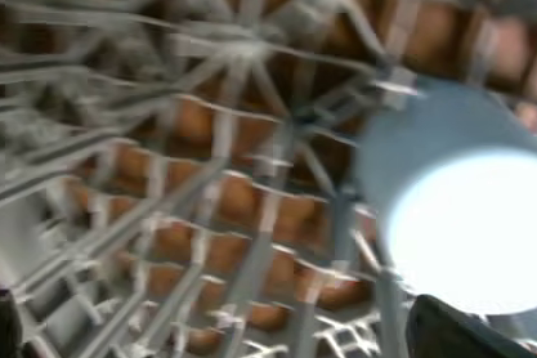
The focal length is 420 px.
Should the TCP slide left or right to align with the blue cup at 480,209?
Right, as far as I can tell.
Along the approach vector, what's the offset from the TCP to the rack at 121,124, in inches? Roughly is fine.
About 7 inches along the axis.
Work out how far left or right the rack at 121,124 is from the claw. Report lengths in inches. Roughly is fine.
It comes to 2 inches left.
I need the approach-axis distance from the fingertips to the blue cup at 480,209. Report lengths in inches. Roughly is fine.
About 2 inches, forward only.
